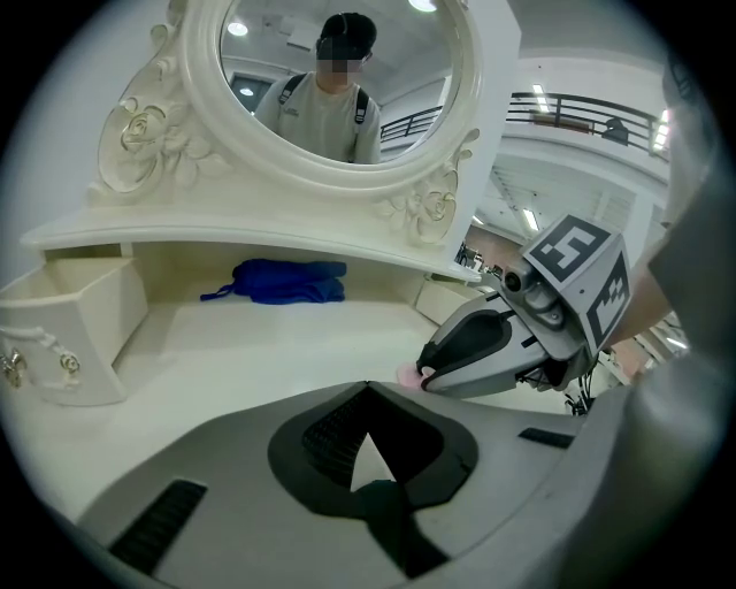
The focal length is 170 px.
Guess how far pixel (267, 359) is from the lens. (Unit: metres)
Answer:
0.131
which one closer to camera, pixel (345, 188) or pixel (523, 329)?
Answer:
pixel (523, 329)
Measure the straight-line distance from pixel (330, 166) to pixel (267, 359). (Unit: metres)
Answer:
0.251
